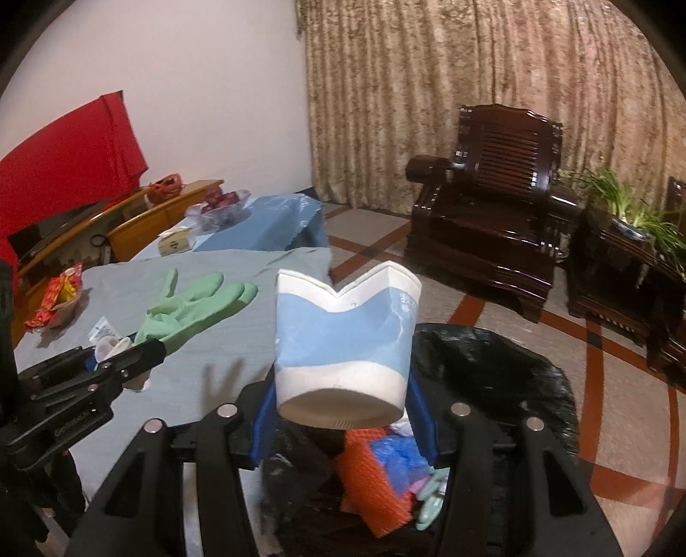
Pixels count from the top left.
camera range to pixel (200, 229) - 84 cm
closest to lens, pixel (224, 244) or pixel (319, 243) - pixel (224, 244)
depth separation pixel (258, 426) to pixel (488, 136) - 120 cm
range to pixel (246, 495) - 20 cm
